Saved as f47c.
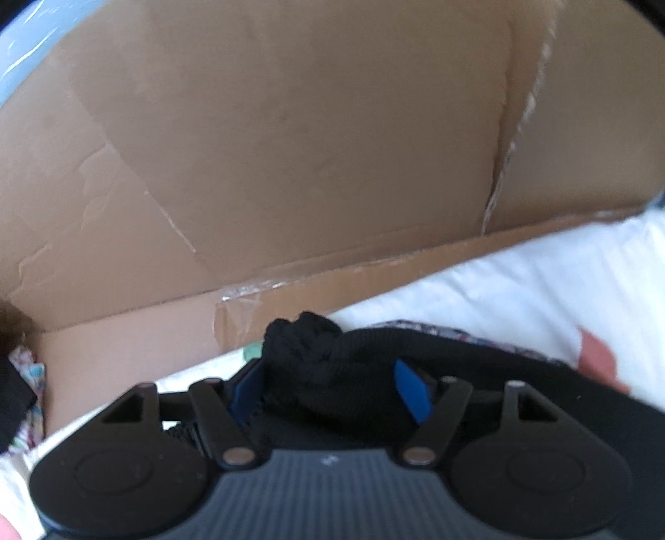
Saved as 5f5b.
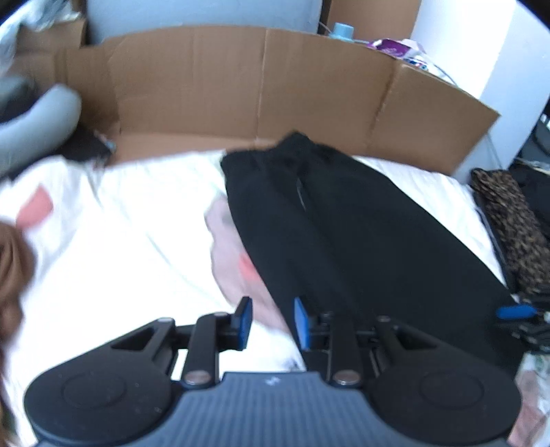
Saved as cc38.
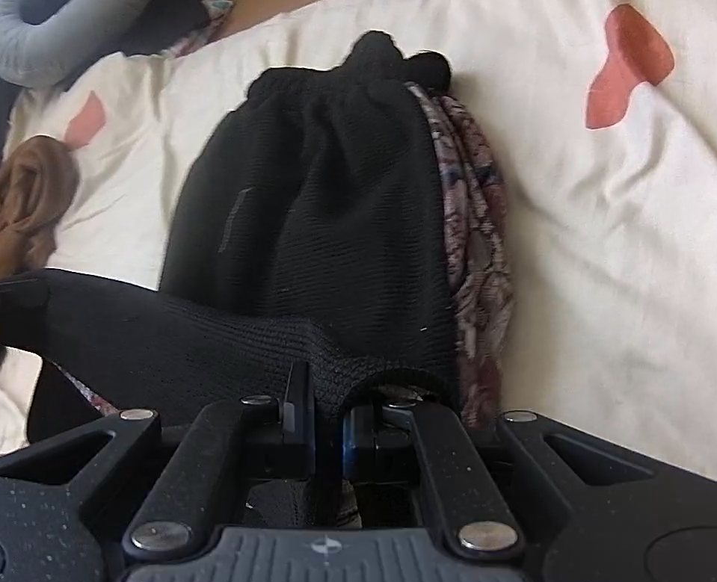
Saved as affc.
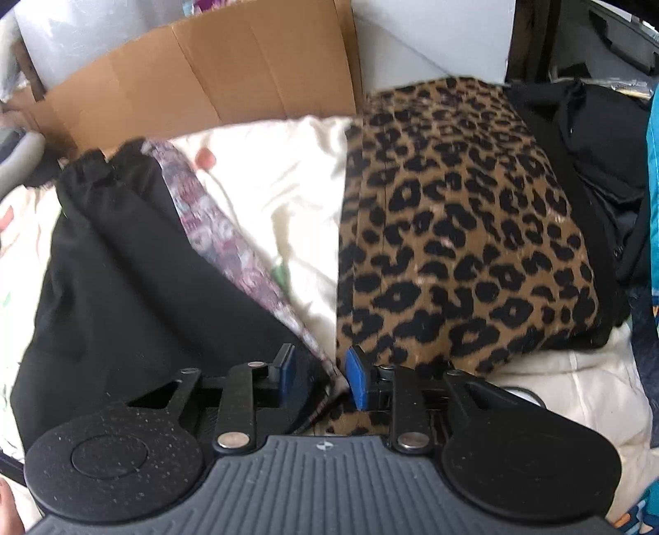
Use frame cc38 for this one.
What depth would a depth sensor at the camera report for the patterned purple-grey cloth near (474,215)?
Maybe 0.223 m.
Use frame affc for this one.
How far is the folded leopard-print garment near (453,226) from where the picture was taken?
Estimated at 0.192 m.
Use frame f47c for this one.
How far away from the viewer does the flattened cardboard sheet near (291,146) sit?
Close to 0.140 m.
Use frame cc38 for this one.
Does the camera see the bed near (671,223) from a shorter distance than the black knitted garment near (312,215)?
Yes.
